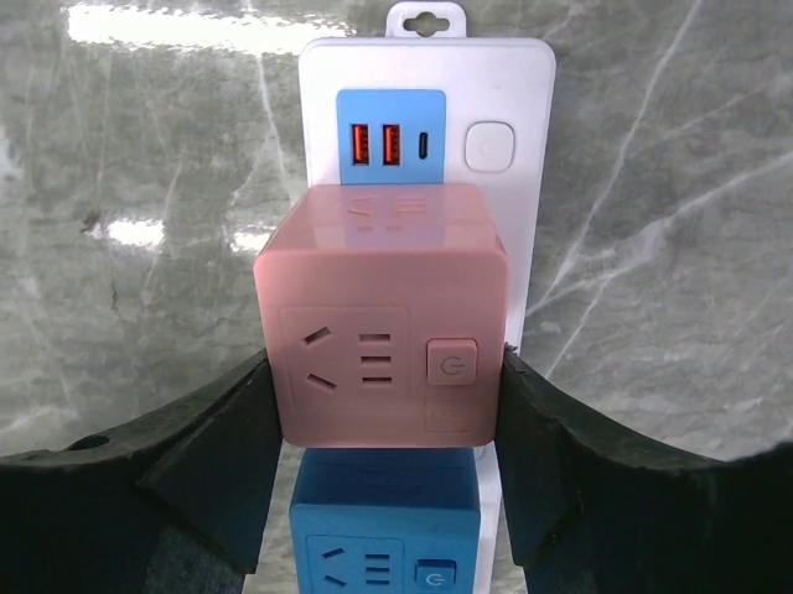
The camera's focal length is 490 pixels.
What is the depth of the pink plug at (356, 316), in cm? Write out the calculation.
Real size ≈ 5.7 cm
Edges: (262, 317), (506, 315)
Size in pixels = √((506 - 262)² + (317 - 315)²) = 244 px
Depth = focal length × real size / size in pixels = 490 × 5.7 / 244 = 11.4 cm
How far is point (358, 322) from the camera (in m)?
0.115
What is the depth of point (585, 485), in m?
0.065
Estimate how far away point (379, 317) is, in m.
0.114
